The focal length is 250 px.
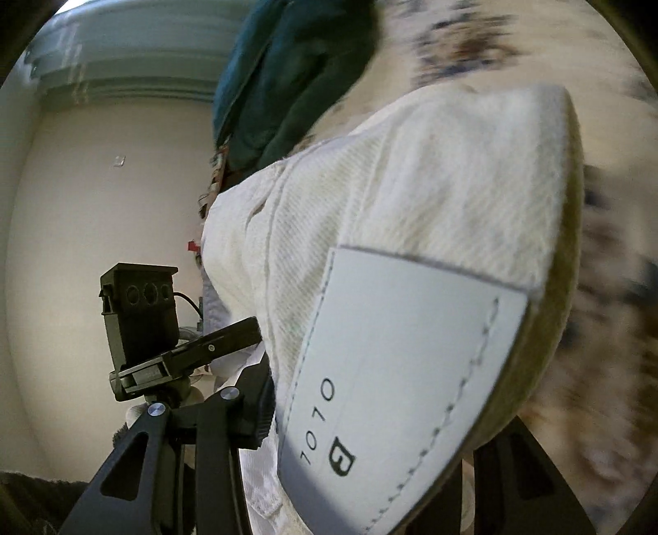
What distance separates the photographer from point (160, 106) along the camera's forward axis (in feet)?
4.54

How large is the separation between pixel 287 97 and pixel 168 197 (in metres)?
1.54

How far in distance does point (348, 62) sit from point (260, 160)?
43.6 centimetres

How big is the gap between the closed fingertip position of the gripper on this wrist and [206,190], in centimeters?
187.8

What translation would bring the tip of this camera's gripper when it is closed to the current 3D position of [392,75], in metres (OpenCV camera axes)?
(0.098, -0.342, 0.154)

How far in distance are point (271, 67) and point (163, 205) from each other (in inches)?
62.79

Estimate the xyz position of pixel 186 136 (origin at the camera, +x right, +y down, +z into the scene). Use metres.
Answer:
(-1.086, -1.098, 1.509)

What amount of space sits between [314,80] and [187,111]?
5.888 feet

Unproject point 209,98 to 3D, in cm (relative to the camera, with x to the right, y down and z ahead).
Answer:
(-87.4, -133.9, 138.7)

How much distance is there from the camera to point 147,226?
1491mm

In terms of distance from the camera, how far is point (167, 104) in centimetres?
139.6

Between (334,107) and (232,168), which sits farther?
(232,168)

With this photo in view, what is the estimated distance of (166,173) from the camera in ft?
4.92

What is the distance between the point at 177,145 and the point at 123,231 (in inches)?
30.11

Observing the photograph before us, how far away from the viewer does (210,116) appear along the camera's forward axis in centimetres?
155.3

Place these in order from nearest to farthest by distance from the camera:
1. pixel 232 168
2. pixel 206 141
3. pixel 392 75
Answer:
pixel 392 75, pixel 232 168, pixel 206 141

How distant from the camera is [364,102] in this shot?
34.5 centimetres

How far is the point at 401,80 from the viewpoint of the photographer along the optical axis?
267 mm

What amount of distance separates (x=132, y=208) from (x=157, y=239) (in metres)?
0.33

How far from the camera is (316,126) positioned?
1.626 feet

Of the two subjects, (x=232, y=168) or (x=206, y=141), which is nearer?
(x=232, y=168)

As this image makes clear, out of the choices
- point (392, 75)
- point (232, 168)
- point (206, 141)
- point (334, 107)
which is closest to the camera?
point (392, 75)

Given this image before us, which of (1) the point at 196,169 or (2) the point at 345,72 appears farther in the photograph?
(1) the point at 196,169

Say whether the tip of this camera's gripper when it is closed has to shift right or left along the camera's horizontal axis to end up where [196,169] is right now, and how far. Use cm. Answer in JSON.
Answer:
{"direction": "left", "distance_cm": 97.0}

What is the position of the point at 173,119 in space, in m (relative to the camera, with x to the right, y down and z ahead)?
(-1.219, -1.265, 1.443)

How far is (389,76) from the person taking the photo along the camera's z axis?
28.9 cm
